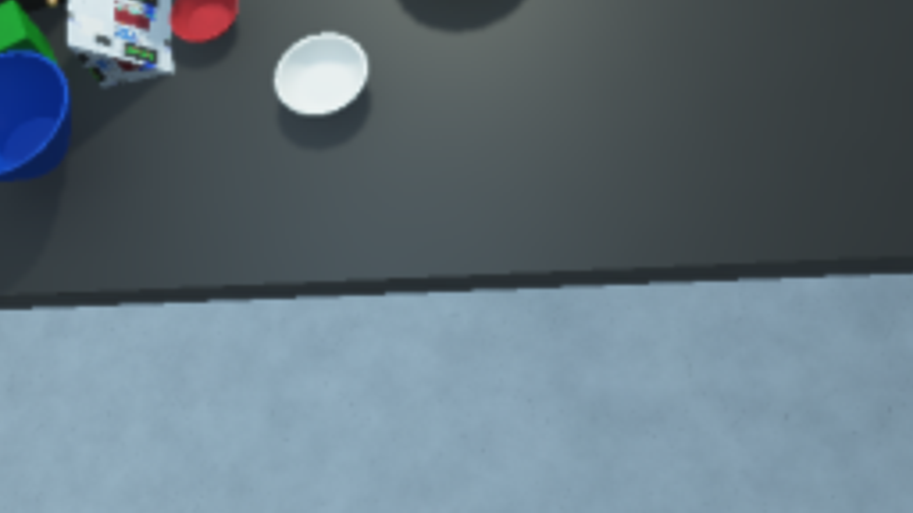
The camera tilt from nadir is 24 deg.
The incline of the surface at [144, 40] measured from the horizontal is 47 deg.
